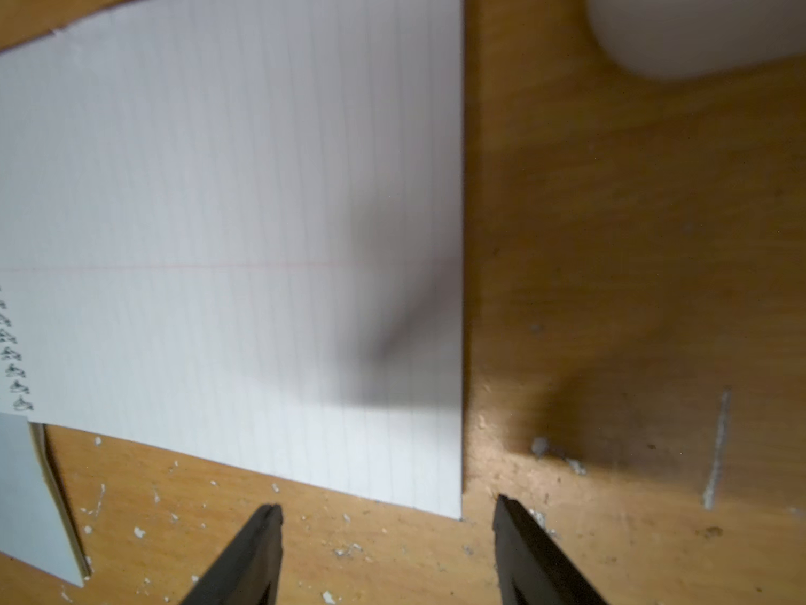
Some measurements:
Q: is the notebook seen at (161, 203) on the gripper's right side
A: Nope
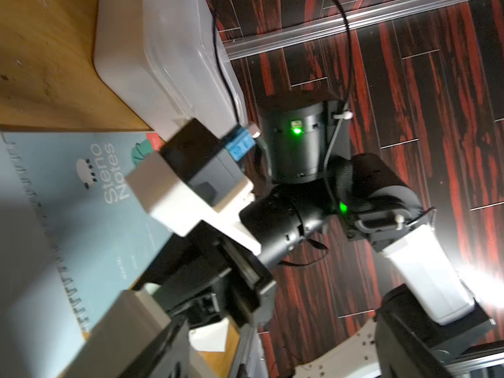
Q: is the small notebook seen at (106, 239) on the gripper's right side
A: Nope
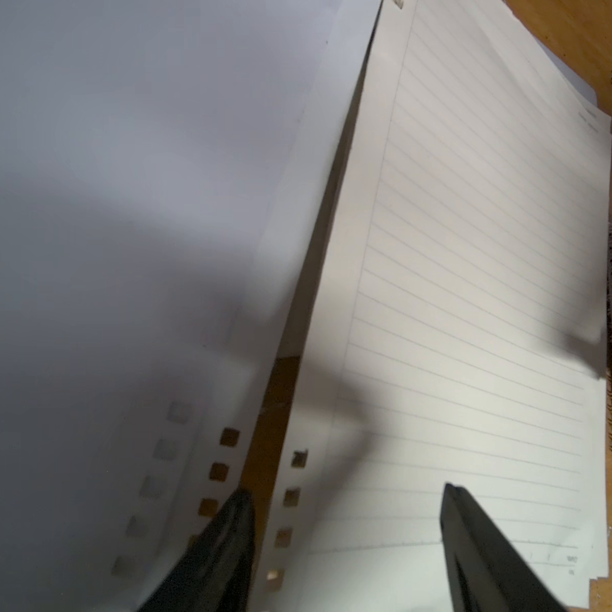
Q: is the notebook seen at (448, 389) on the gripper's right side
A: Yep
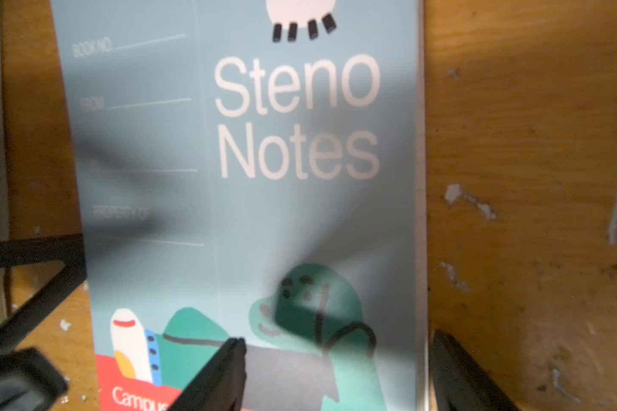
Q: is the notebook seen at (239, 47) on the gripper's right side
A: Nope
